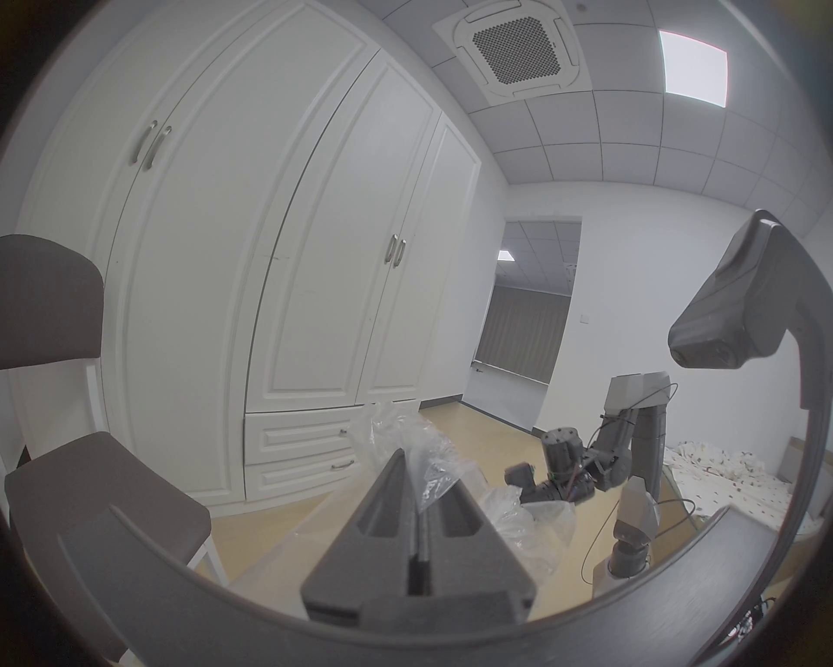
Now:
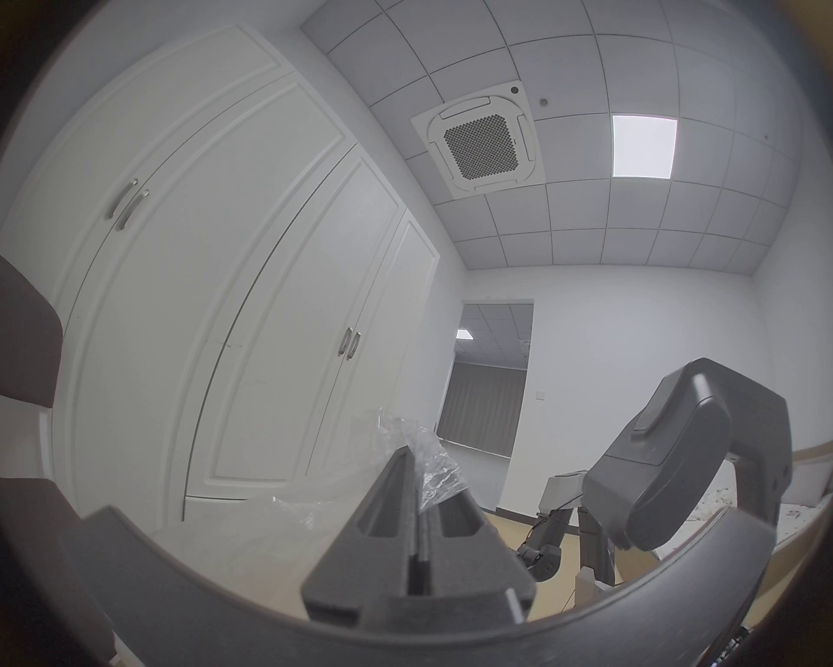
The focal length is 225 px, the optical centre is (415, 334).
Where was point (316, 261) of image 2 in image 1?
[355, 168]
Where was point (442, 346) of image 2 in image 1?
[484, 265]
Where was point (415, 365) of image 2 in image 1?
[457, 283]
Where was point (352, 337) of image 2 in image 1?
[397, 245]
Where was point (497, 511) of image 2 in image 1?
[534, 431]
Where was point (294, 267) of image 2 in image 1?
[333, 175]
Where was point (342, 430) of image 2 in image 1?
[391, 339]
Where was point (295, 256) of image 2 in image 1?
[332, 164]
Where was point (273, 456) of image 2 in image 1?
[327, 366]
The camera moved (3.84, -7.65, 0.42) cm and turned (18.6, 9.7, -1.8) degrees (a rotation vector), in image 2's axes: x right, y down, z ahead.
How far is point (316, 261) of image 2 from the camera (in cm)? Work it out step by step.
Match in image 1: (355, 168)
Lens distortion: too large to triangulate
Estimated depth ≈ 68.7 cm
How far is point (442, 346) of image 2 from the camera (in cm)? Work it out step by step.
Match in image 1: (484, 265)
Lens distortion: small
Without the rotation = (484, 265) rotated by (-18.6, -9.7, 1.8) degrees = (443, 343)
Disparity in y = 343 - 346 = -3 px, too small to triangulate
Estimated depth ≈ 268.2 cm
